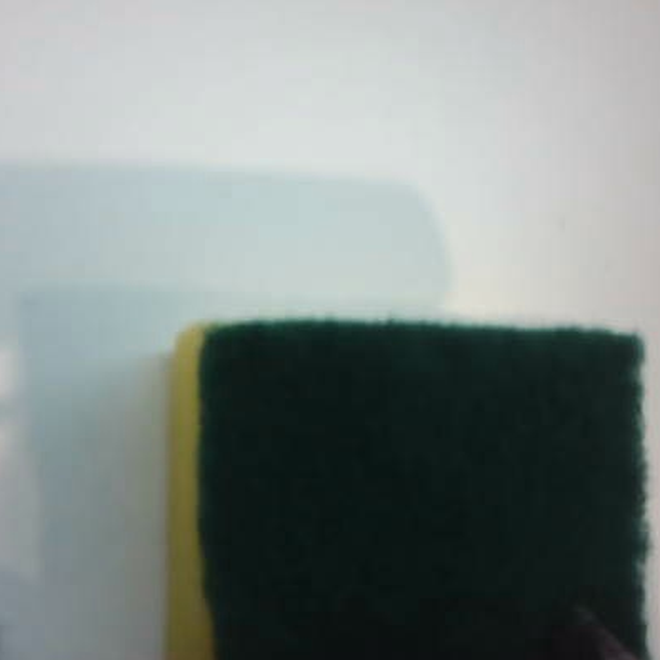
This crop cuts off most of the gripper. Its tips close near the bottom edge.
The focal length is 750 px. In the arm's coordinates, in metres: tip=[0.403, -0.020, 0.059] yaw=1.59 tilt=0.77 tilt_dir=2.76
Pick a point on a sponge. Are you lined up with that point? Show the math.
Sponge: pixel (422, 514)
Spot straight below the gripper: (278, 650)
Gap right in the picture: about 0.015 m
Gap up in the picture: about 0.018 m
Picture right, in the arm's axes = (cos(yaw), sin(yaw)) = (cos(1.59), sin(1.59)) = (-0.019, 1.000)
Picture up, in the arm's axes = (-sin(yaw), cos(yaw)) = (-1.000, -0.019)
Move = gap right * picture right + gap up * picture up = 0.015 * (-0.019, 1.000) + 0.018 * (-1.000, -0.019) = (-0.018, 0.015) m
New position = tip + move = (0.403, -0.020) + (-0.018, 0.015) = (0.385, -0.005) m
Distance to move = sqrt((-0.018)^2 + 0.015^2) = 0.023 m
Lined up (within 0.02 m)? 0.023 >= 0.02, so no
